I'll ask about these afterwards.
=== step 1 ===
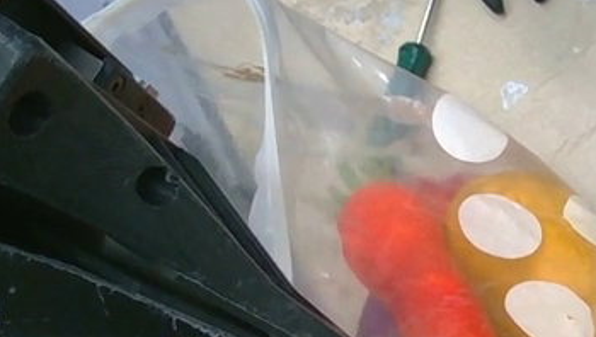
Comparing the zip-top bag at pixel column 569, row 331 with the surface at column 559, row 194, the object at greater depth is the surface at column 559, row 194.
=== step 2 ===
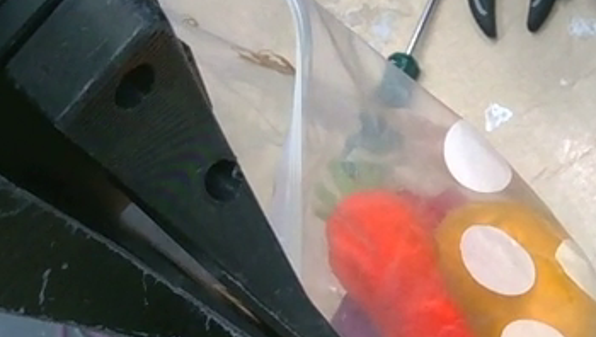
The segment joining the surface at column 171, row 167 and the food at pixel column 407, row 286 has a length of 10.8cm.
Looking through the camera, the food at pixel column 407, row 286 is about 21.5cm away.
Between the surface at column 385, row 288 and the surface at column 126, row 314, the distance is 9.2cm.
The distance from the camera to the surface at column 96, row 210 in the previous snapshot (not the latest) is 13.8cm.
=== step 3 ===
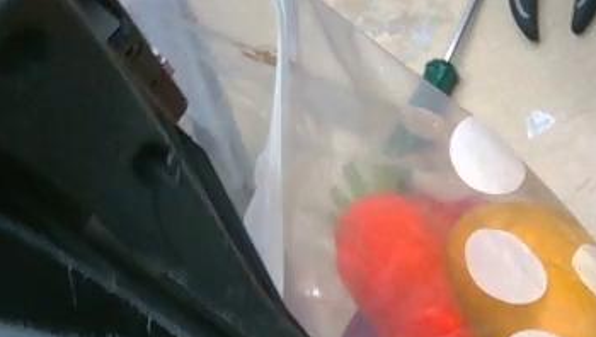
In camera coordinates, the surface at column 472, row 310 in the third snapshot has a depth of 19.7cm.
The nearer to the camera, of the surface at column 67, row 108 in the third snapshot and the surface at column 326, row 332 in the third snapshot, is the surface at column 67, row 108 in the third snapshot.
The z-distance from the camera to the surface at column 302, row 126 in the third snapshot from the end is 22.8cm.
